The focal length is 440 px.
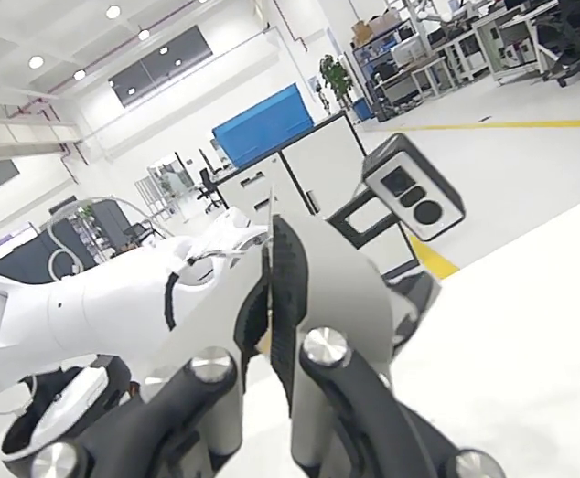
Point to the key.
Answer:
(273, 207)

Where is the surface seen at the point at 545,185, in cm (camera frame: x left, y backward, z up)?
(-135.2, -240.9, 29.2)

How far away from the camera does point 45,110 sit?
639.3 cm

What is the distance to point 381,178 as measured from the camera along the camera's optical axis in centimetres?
28.6

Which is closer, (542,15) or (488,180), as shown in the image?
(488,180)

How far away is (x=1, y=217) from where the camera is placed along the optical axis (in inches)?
238.75

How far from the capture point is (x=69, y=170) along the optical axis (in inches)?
249.36

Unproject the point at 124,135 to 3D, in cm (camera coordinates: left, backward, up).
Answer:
(246.9, -637.0, 160.1)

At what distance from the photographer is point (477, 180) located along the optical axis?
3.028 meters

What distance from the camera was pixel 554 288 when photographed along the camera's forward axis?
18.76 inches

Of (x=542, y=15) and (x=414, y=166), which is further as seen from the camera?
(x=542, y=15)

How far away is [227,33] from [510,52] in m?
3.840

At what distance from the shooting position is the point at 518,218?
2.259m

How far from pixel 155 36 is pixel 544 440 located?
7222 millimetres

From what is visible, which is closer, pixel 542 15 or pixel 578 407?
pixel 578 407

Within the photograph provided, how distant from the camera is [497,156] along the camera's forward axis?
3.229 m

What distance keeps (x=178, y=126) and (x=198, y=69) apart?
34.67 inches

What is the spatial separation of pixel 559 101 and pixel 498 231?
198.0 centimetres
